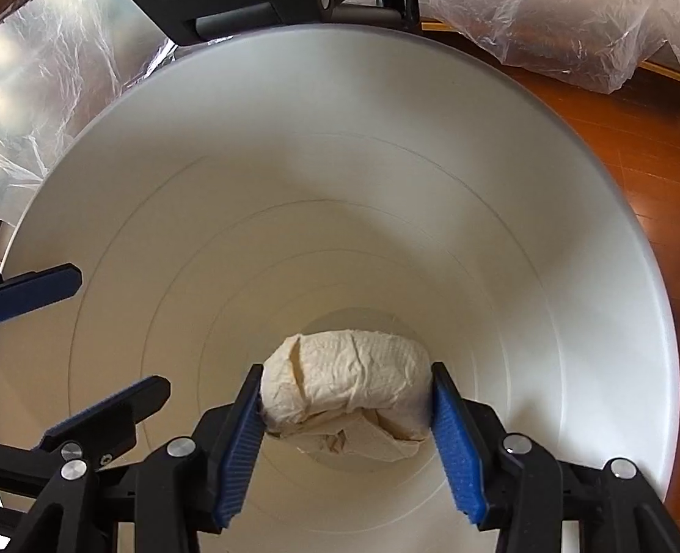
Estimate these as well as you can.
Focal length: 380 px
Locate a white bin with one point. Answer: (581,215)
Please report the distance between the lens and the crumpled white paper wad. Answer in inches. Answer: 3.9 in
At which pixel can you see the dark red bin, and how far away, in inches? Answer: I can't find the dark red bin in this picture.
